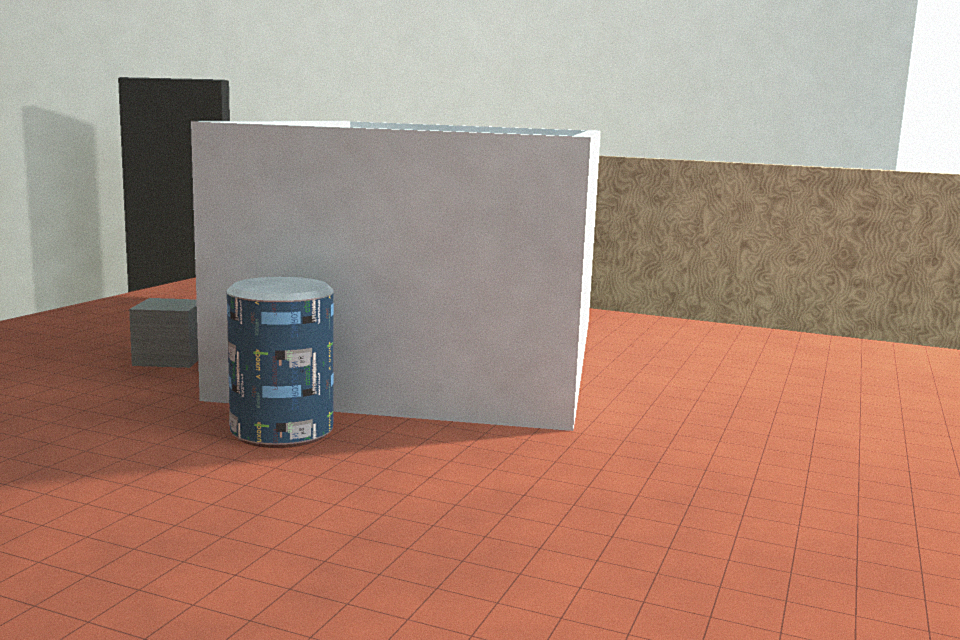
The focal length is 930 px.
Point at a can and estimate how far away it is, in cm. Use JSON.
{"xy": [280, 361], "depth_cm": 63.2}
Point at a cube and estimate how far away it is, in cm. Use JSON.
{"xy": [164, 333], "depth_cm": 83.2}
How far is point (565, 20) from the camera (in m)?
4.46
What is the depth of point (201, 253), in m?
0.72
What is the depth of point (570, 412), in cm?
70.4
